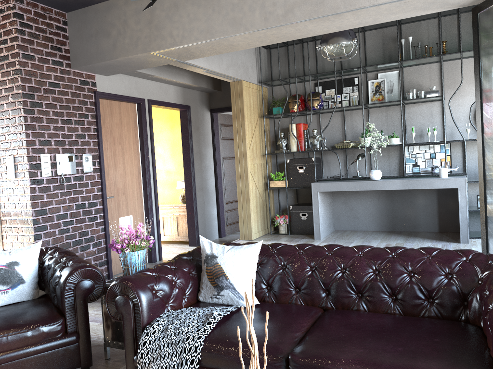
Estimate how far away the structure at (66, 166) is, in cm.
520.5
